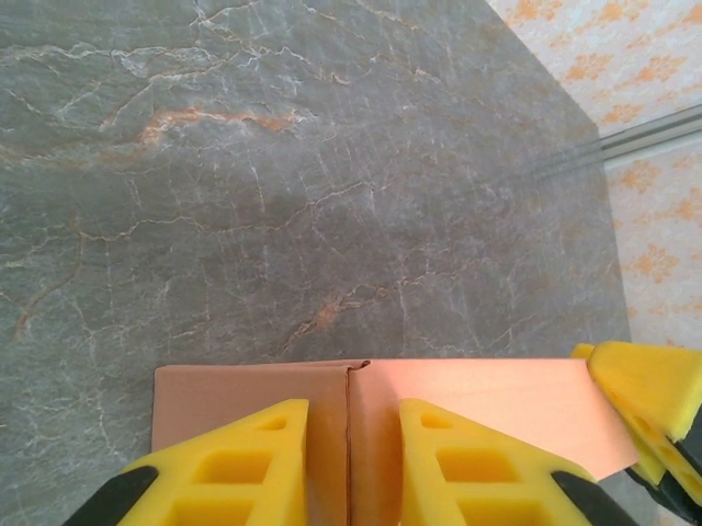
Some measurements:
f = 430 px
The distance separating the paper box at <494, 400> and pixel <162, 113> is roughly 164 mm.
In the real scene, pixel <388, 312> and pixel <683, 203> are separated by 608 mm, point to point.
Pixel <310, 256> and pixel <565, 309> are 337 mm apart.
